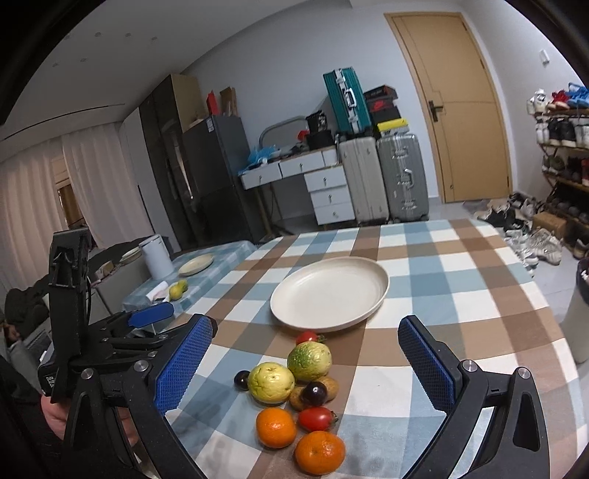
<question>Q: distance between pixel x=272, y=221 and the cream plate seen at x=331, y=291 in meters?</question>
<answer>2.22</answer>
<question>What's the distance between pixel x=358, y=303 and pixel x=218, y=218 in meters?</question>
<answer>2.30</answer>
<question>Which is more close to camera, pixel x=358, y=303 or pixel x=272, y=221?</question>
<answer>pixel x=358, y=303</answer>
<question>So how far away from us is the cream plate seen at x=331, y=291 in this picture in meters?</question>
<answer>0.39</answer>
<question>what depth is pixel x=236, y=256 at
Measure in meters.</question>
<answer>1.07</answer>
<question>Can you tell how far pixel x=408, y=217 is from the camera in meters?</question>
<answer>1.70</answer>
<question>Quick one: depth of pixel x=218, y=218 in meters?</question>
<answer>2.34</answer>
